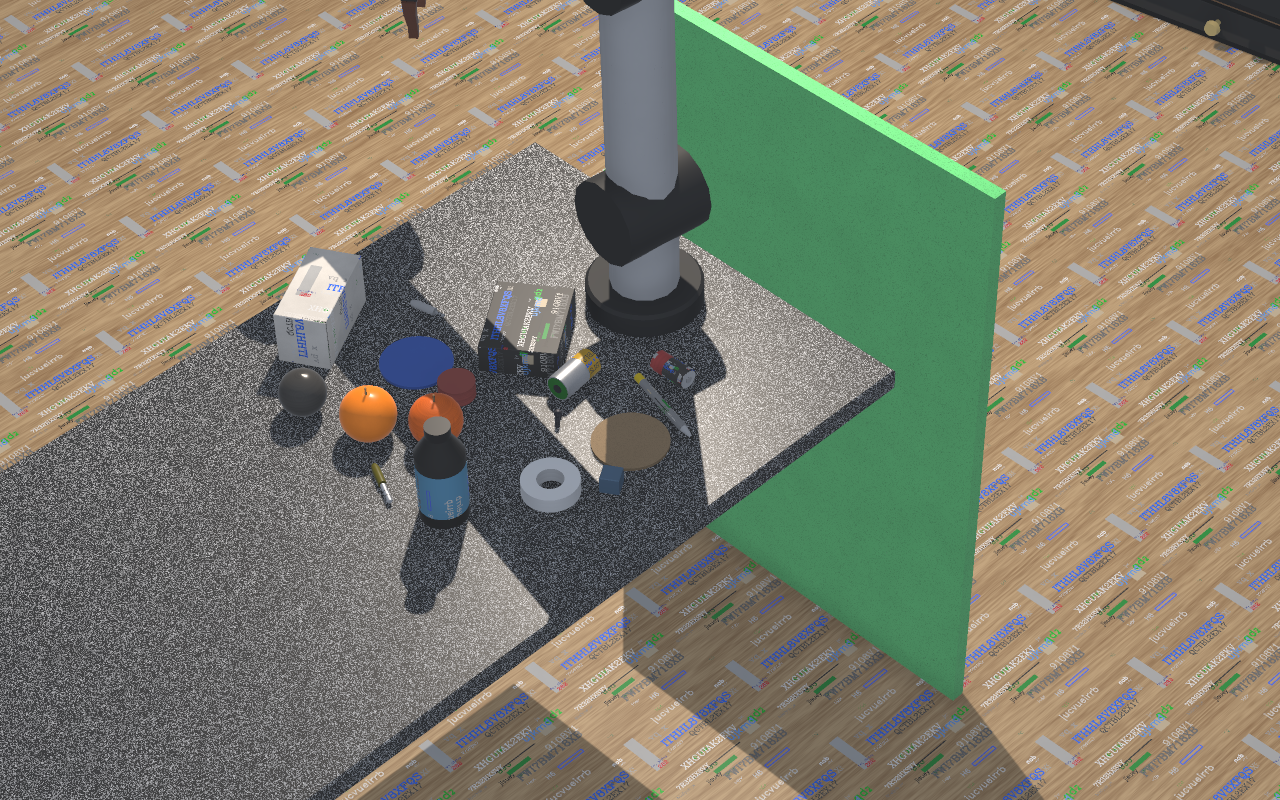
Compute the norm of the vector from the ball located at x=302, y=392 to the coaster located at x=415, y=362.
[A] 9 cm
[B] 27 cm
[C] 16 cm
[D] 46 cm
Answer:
[C] 16 cm
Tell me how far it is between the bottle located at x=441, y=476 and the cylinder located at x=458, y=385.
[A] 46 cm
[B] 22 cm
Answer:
[B] 22 cm
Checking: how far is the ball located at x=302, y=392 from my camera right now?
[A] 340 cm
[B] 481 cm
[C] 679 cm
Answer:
[A] 340 cm
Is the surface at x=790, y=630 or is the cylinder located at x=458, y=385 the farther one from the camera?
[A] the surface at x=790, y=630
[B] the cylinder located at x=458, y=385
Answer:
[A] the surface at x=790, y=630
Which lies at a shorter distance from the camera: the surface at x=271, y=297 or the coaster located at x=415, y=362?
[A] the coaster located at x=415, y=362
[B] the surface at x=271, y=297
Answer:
[A] the coaster located at x=415, y=362
